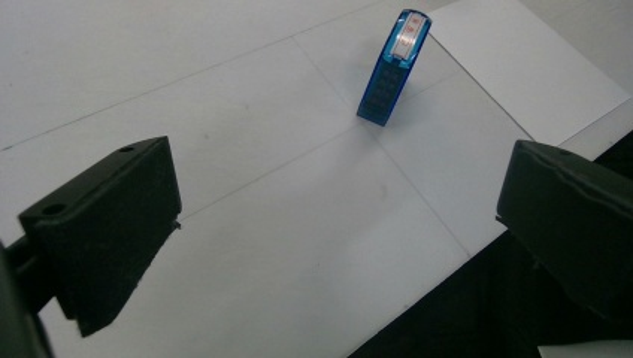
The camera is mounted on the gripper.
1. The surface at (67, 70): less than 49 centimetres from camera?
Yep
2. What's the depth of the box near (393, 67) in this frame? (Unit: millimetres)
Maybe 177 millimetres.
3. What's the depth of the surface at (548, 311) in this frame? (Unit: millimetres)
Close to 203 millimetres.
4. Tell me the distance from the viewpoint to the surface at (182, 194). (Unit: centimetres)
Somewhere near 18.4 centimetres.
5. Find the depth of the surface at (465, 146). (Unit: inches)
I'd say 8.6 inches.
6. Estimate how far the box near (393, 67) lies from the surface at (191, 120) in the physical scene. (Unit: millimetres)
That's roughly 127 millimetres.
